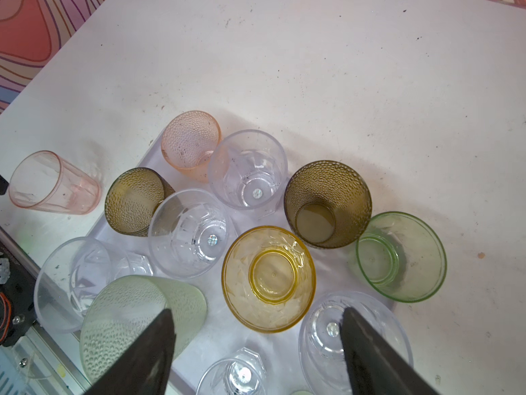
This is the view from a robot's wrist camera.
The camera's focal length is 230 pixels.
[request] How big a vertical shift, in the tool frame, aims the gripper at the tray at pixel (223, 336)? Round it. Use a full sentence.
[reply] For the arm to point straight at the tray, its up/down shift in the gripper's own frame is 7 in down.
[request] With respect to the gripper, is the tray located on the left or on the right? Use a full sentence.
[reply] The lateral correction needed for the tray is to the left.
